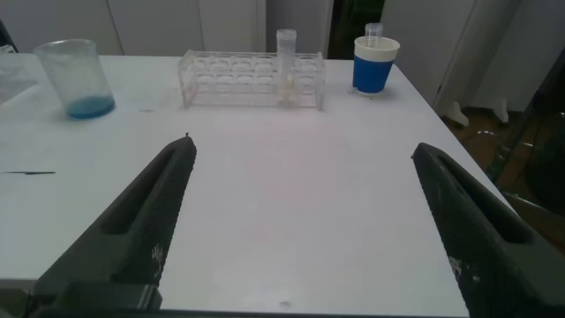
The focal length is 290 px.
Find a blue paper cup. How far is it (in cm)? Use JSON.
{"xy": [373, 61], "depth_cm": 49.2}
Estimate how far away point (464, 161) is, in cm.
39.2
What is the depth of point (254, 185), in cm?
34.9
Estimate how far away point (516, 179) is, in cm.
137.6
